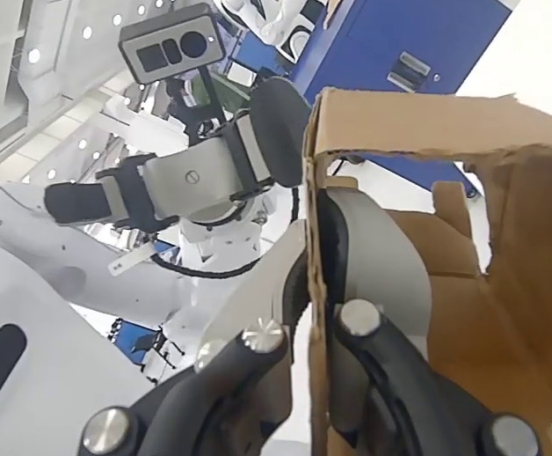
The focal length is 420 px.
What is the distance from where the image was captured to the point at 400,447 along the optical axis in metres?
0.07

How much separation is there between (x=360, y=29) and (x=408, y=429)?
135.9cm

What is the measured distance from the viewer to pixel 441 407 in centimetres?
6.9

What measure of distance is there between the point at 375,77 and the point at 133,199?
122.3 centimetres

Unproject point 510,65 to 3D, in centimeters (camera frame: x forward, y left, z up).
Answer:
(59.2, -35.0, 23.8)

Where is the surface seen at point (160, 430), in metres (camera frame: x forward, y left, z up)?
(0.070, 0.018, -0.033)

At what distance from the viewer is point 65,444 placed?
289mm

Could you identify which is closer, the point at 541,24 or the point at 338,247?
the point at 338,247

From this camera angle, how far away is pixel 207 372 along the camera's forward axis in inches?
3.19

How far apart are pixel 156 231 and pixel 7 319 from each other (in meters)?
0.14

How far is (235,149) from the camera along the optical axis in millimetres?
256

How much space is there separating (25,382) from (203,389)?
0.916 ft

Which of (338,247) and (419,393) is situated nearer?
(419,393)

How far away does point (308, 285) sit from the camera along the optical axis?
0.346 ft

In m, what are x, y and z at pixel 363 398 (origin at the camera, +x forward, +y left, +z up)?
(0.086, -0.019, -0.035)

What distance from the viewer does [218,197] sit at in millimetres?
270

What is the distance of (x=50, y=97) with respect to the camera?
5.99 meters

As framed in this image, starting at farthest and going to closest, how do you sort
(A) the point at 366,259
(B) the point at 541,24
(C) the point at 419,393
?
(B) the point at 541,24 > (A) the point at 366,259 > (C) the point at 419,393

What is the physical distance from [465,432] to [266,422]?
1.57 inches

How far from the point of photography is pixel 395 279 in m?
0.10

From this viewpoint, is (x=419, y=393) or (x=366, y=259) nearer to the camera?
(x=419, y=393)

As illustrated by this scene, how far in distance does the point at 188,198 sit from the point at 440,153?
19.5 centimetres

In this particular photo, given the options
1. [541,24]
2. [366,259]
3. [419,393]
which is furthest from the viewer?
[541,24]
